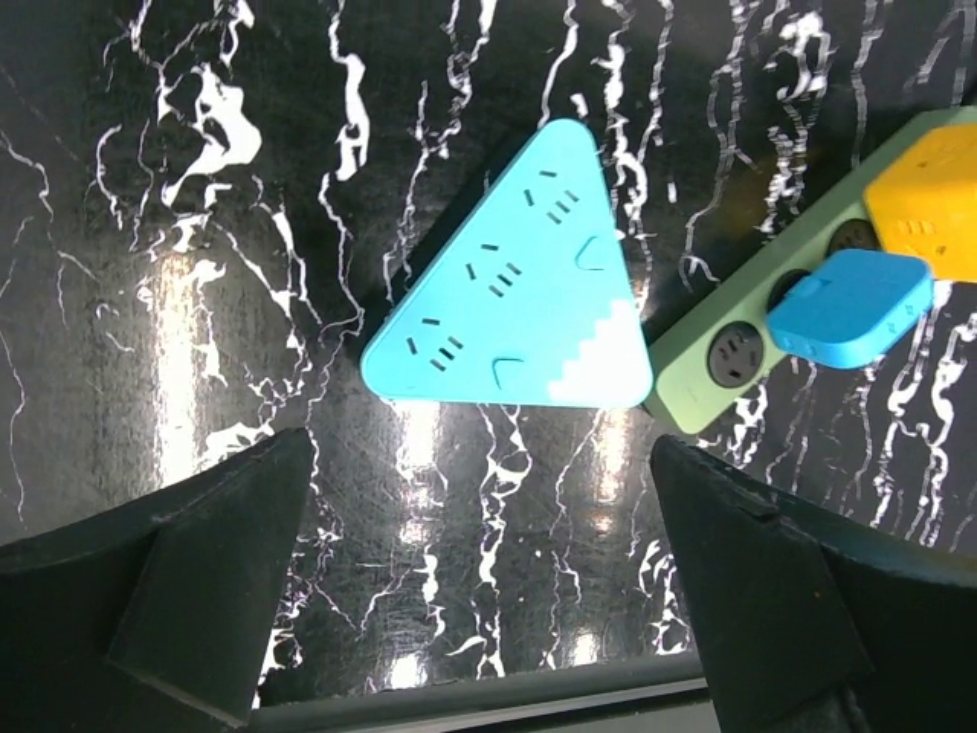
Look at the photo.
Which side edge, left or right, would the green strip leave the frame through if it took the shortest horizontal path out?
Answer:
right
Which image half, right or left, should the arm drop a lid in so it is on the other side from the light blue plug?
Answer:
left
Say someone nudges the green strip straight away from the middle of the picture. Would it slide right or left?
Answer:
right
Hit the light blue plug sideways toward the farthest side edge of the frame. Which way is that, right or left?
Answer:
left
